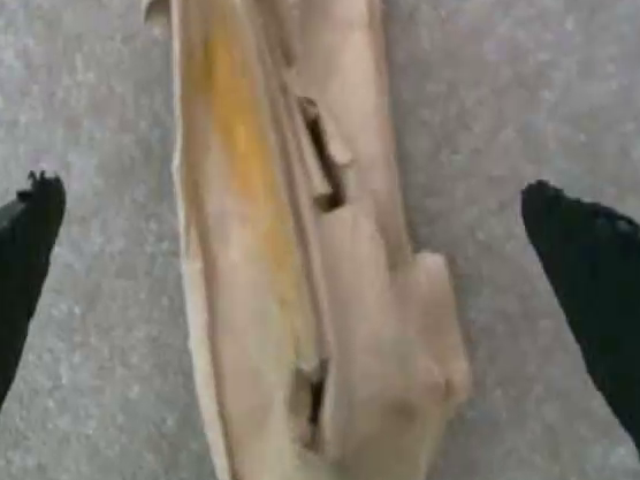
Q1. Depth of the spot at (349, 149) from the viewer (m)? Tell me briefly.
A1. About 0.20 meters.

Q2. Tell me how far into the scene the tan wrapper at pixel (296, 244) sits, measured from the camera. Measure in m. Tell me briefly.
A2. Approximately 0.17 meters.

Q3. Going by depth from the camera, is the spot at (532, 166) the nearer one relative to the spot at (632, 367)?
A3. No.

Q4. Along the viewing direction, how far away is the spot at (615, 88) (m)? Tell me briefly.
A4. About 0.22 meters.

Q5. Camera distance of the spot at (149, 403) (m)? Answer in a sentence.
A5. Its depth is about 0.21 meters.

